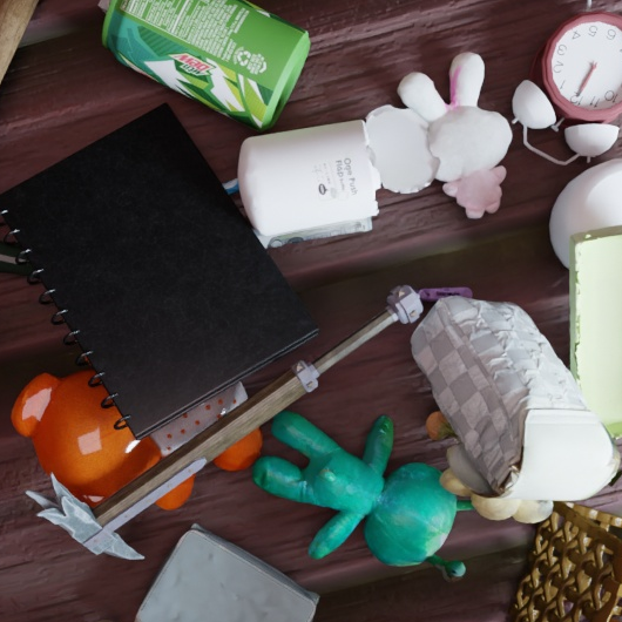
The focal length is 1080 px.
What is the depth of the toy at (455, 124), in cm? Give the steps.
Opposite edges: (417, 72), (480, 218)
Real size across the line of sight ~ 12.6 cm
Apparent size = sqrt((480 - 417)**2 + (218 - 72)**2) = 159 px
Depth = focal length * real size / apparent size = 1080 * 12.6 / 159 = 85.6 cm
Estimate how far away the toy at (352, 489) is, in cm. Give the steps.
Opposite edges: (272, 421), (464, 573)
Real size across the line of sight ~ 19.6 cm
Apparent size = sqrt((464 - 272)**2 + (573 - 421)**2) = 245 px
Depth = focal length * real size / apparent size = 1080 * 19.6 / 245 = 86.4 cm
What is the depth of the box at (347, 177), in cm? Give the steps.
Opposite edges: (241, 203), (434, 159)
Real size across the line of sight ~ 15.3 cm
Apparent size = sqrt((434 - 241)**2 + (203 - 159)**2) = 198 px
Depth = focal length * real size / apparent size = 1080 * 15.3 / 198 = 83.5 cm
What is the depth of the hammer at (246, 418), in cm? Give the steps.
Opposite edges: (44, 519), (424, 309)
Real size across the line of sight ~ 32.9 cm
Apparent size = sqrt((424 - 44)**2 + (519 - 309)**2) = 434 px
Depth = focal length * real size / apparent size = 1080 * 32.9 / 434 = 81.9 cm
